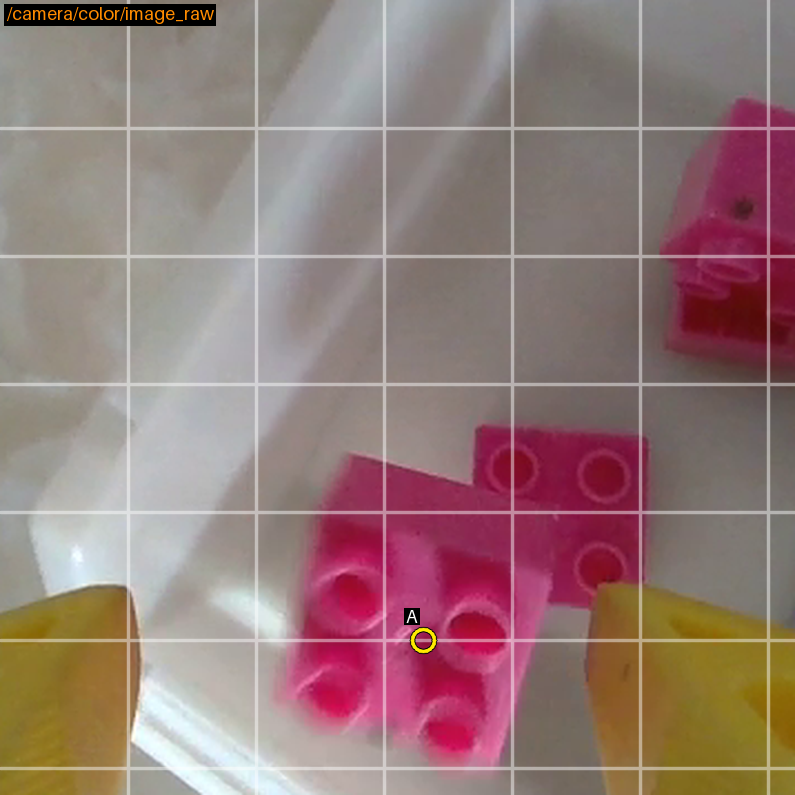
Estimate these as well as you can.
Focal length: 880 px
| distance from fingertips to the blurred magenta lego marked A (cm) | 2.8 |
